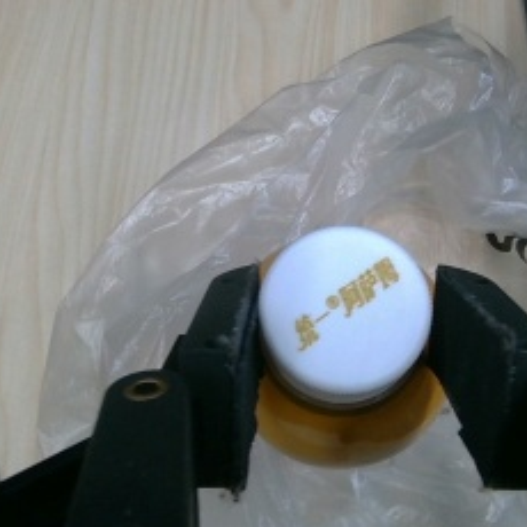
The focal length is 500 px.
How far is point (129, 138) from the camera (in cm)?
28.5
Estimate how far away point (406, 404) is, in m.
0.095
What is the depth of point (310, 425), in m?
0.094
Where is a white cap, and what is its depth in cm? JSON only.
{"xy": [342, 303], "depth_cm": 8.9}
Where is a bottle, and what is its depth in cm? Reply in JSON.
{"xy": [349, 395], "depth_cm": 8.5}
